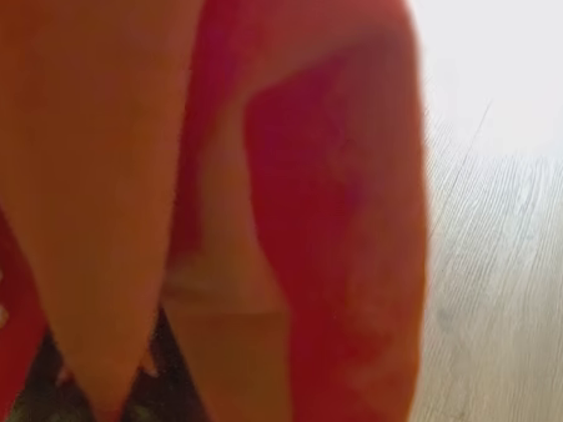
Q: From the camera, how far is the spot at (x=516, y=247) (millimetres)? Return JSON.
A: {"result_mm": 1024}
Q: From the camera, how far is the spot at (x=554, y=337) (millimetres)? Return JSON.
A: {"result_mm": 875}
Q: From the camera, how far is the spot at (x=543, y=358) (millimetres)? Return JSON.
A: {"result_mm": 843}
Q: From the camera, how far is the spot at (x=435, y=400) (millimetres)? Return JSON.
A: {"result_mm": 770}
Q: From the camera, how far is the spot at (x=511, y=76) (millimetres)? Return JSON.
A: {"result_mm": 1554}
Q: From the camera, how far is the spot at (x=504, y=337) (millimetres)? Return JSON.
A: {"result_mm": 869}
